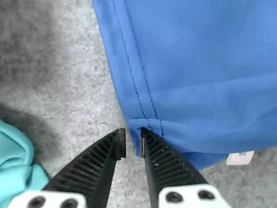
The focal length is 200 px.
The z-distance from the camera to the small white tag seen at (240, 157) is 12.8 cm.
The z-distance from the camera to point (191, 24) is 11.7 cm.
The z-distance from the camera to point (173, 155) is 9.9 cm.
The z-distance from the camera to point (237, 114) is 11.9 cm.
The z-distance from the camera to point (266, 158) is 13.3 cm.
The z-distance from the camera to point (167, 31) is 11.7 cm.
